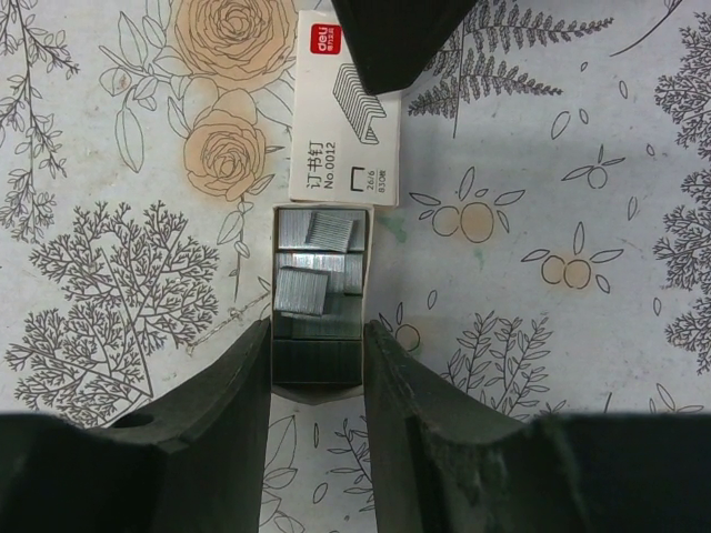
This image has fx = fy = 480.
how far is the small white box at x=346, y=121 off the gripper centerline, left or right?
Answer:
right 0.3 inches
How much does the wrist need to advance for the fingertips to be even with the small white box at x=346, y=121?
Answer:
1.5 inches
